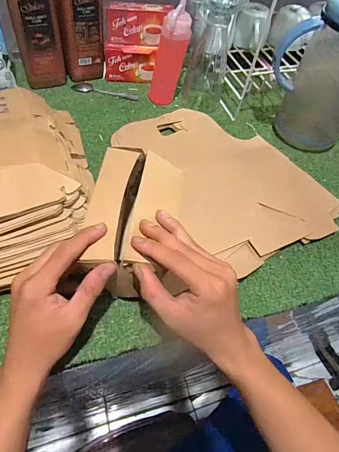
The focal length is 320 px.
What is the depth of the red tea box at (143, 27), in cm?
60.2
